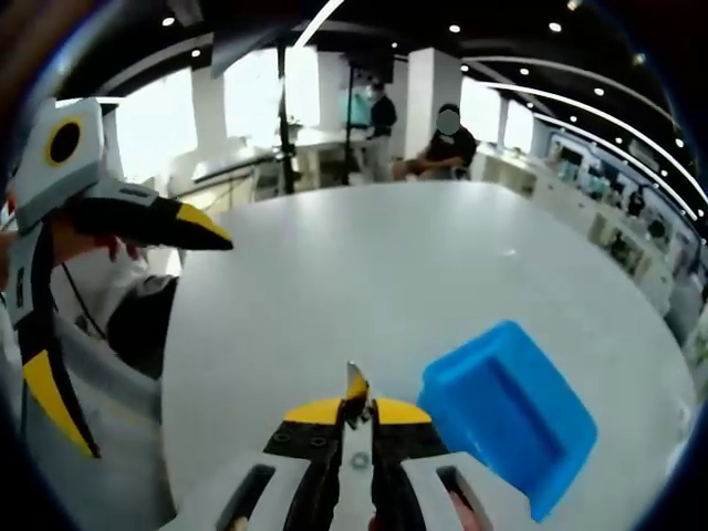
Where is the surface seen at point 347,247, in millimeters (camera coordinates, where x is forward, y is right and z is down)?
(394, -15, -58)

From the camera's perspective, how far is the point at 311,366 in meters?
0.226

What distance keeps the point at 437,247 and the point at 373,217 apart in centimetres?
15.8

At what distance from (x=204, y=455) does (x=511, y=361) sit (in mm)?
322

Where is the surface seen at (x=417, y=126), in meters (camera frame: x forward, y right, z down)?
(2.664, 0.843, -2.161)

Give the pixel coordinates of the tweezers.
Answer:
[354, 385]

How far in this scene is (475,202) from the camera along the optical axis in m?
0.604

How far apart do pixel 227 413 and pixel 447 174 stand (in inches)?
78.98

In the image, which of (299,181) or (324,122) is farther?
(324,122)

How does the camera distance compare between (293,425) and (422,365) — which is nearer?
(293,425)

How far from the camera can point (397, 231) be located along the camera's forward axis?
17.37 inches

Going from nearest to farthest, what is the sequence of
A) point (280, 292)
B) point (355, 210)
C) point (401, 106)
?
point (280, 292)
point (355, 210)
point (401, 106)

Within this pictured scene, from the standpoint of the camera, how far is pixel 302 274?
0.338m

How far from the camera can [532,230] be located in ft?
1.653

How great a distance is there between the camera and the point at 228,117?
231.7 centimetres

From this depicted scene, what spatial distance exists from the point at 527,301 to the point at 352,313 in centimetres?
27.5

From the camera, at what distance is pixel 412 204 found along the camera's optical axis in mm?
556

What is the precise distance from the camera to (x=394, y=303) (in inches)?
11.66
